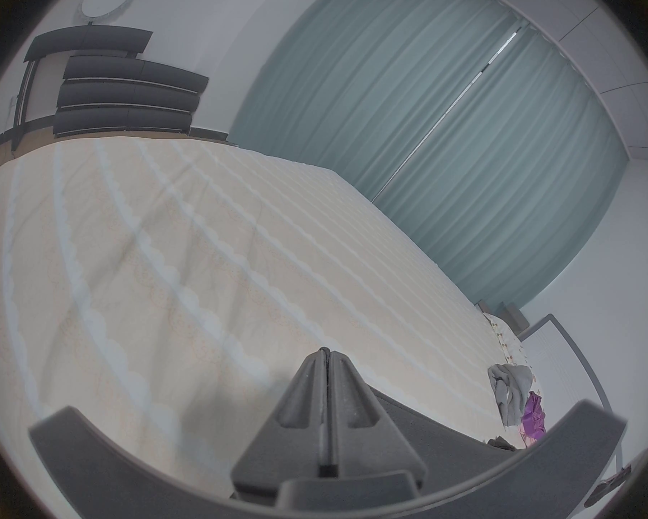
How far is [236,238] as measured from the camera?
22.8cm

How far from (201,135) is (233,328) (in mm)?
2135

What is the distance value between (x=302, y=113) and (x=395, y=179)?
0.98 m

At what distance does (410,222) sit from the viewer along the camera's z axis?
135.8 cm

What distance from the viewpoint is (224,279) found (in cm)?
17.9

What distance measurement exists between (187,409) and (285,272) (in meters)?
0.18

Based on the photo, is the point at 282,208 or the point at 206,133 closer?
the point at 282,208

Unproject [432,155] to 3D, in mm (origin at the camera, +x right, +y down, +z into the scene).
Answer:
(784, -759, 1125)

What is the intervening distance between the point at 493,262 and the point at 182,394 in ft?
6.11

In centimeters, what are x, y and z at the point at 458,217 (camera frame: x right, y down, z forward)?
(102.2, -32.3, 120.1)

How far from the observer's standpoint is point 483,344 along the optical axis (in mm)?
585

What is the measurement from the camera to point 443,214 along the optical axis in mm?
1241

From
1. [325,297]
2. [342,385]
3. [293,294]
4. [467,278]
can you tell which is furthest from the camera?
[467,278]

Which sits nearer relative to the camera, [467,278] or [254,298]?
[254,298]

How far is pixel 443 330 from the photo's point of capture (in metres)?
0.42

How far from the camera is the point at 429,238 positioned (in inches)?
52.96

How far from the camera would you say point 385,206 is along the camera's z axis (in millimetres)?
1392

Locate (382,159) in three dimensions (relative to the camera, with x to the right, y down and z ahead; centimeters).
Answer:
(44.1, -75.8, 127.6)

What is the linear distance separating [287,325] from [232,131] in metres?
2.25

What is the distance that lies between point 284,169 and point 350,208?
10.80 inches

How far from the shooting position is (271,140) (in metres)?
1.55

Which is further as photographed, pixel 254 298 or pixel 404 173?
pixel 404 173

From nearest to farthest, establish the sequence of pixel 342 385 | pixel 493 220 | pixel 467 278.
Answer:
pixel 342 385
pixel 493 220
pixel 467 278
